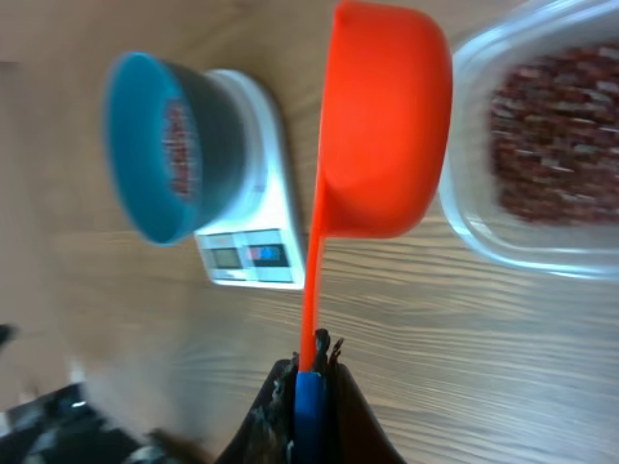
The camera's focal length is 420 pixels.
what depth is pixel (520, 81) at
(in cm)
Approx. 21.3cm
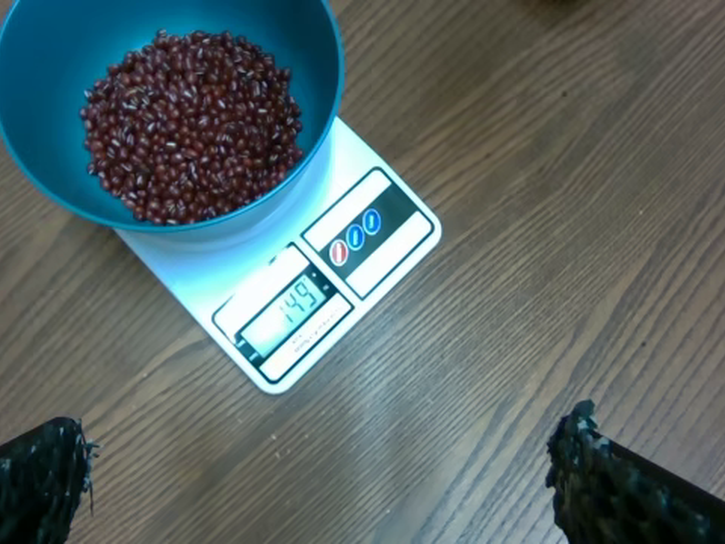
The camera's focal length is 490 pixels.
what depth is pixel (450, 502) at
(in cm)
Approx. 29.6cm
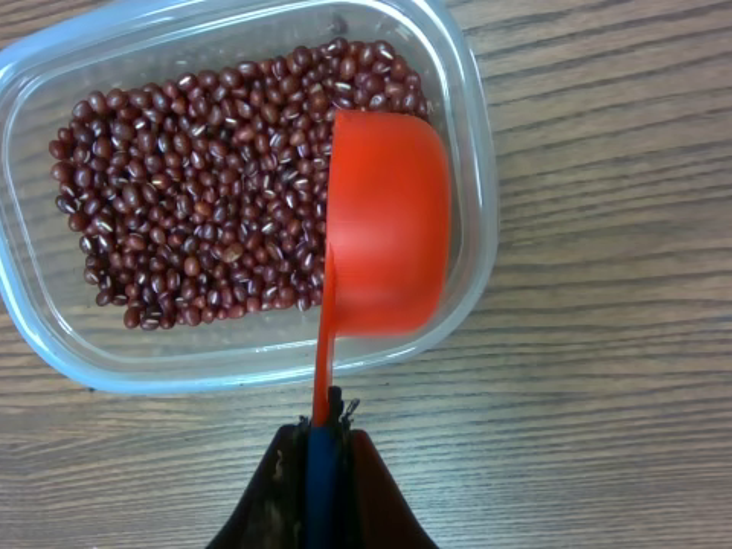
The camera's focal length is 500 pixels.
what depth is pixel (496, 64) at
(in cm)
Approx. 19.7cm
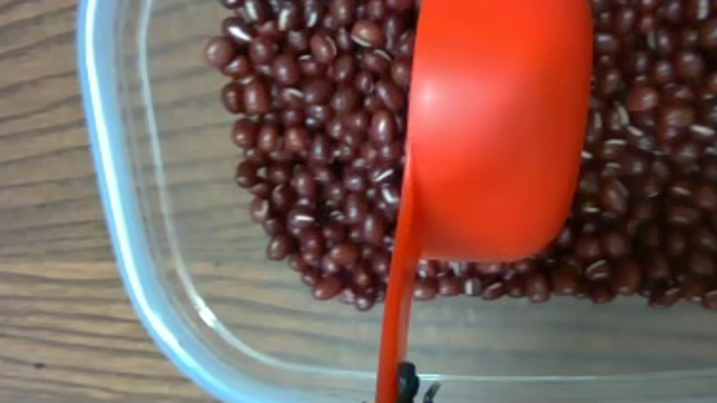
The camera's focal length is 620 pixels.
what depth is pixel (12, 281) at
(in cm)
Approx. 25.1cm
